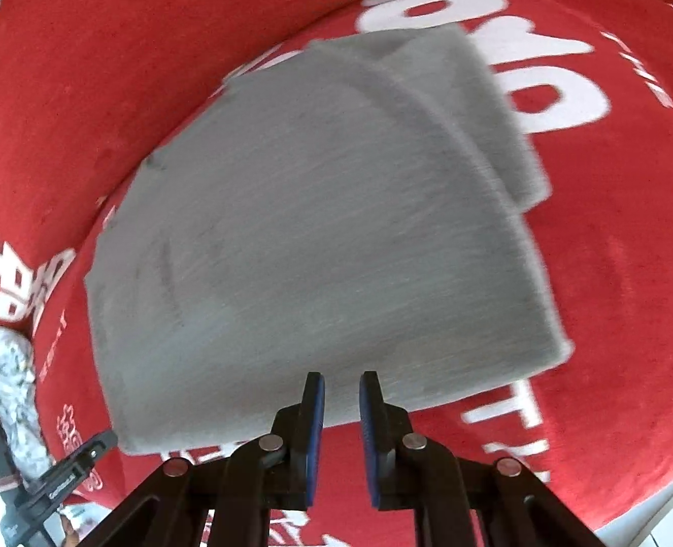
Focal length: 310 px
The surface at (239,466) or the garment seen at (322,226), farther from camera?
garment seen at (322,226)
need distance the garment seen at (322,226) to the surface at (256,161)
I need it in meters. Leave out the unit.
0.086
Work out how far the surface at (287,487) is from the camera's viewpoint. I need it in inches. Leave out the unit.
2.5
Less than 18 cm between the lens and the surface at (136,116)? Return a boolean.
False
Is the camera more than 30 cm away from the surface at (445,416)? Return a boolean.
False
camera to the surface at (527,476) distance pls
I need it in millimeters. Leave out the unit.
55
